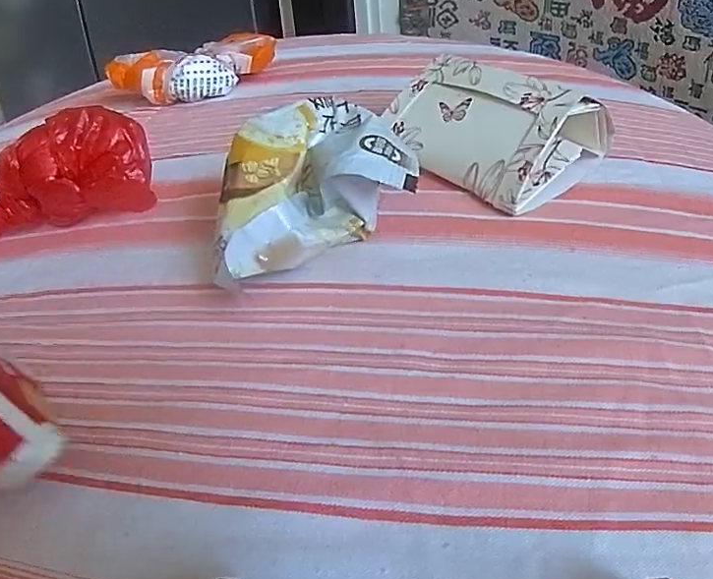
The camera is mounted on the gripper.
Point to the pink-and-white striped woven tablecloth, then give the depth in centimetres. (549,381), 14.3 cm
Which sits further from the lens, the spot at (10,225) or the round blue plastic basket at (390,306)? Not in view.
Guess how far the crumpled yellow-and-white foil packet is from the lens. 18.2 cm.
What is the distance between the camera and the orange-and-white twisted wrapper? 33.2 cm.
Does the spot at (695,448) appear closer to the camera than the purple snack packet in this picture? Not in view.
